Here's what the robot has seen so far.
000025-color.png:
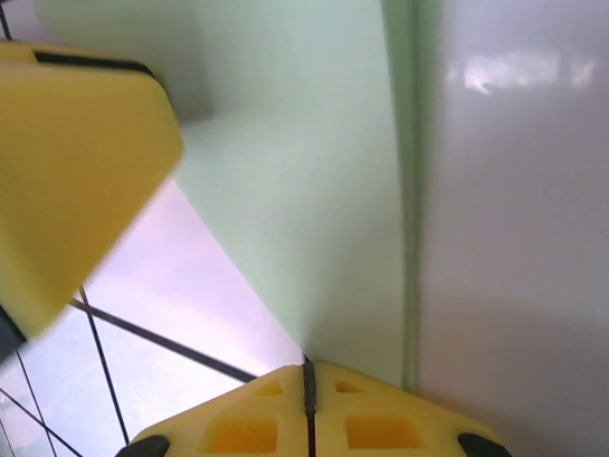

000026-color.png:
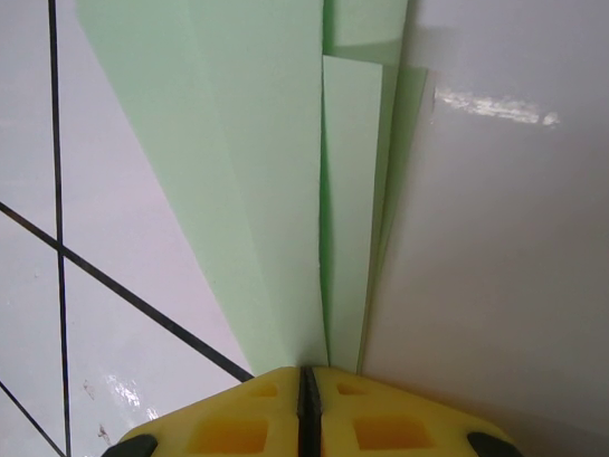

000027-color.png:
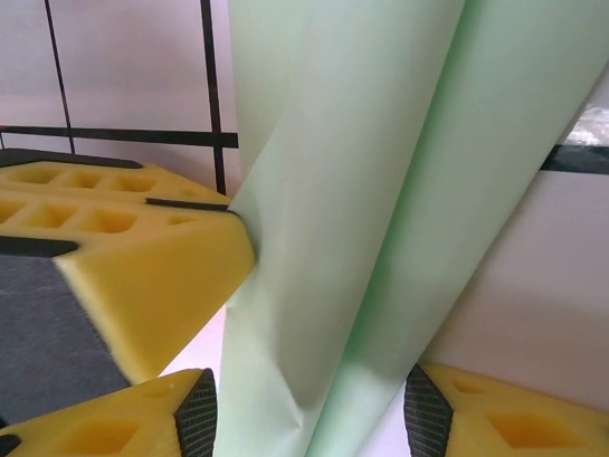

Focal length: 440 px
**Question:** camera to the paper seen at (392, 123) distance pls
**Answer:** around 0.070 metres

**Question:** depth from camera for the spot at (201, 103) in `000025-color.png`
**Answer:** around 0.088 metres

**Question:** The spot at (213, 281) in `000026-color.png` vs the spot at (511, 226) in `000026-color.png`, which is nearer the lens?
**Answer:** the spot at (511, 226) in `000026-color.png`

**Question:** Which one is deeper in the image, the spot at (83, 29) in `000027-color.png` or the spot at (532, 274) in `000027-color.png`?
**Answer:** the spot at (83, 29) in `000027-color.png`

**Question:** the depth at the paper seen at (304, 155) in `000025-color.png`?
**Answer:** around 0.077 metres

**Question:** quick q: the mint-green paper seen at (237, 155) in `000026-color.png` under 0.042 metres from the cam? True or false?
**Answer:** false

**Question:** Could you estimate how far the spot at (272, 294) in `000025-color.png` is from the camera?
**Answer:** around 0.095 metres

